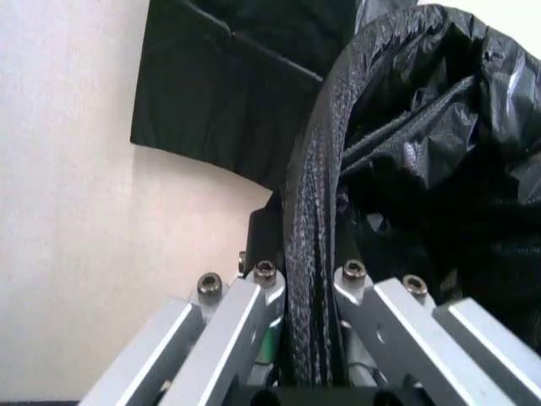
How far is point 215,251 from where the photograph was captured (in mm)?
422

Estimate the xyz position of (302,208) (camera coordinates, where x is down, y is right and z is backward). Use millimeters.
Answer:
(1, 12, -96)

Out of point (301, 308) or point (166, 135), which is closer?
point (301, 308)

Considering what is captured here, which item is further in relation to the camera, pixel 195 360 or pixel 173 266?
pixel 173 266

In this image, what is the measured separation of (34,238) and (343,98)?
411 mm

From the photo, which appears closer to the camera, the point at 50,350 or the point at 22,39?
the point at 22,39

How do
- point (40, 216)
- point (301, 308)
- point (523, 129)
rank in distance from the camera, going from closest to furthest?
point (301, 308) → point (523, 129) → point (40, 216)

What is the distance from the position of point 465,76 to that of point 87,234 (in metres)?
0.421

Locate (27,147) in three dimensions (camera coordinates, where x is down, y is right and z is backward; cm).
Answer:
(-5.1, -27.9, -31.0)

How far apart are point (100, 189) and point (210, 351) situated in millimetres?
352

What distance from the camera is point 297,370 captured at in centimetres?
8.6

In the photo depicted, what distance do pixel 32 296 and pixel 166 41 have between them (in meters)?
0.324

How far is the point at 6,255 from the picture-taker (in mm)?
344

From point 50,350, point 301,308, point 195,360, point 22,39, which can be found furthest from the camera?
point 50,350

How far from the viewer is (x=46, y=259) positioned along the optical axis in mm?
358

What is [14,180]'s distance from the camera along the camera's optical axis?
12.50 inches

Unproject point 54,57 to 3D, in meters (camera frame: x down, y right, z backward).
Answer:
(-0.120, -0.231, -0.288)

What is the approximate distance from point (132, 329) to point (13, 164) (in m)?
0.232

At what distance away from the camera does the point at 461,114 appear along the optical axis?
15.1cm

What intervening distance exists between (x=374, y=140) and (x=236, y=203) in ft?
0.912

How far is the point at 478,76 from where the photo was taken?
0.150m

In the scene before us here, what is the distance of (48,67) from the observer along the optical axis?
0.951ft

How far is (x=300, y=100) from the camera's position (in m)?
0.344
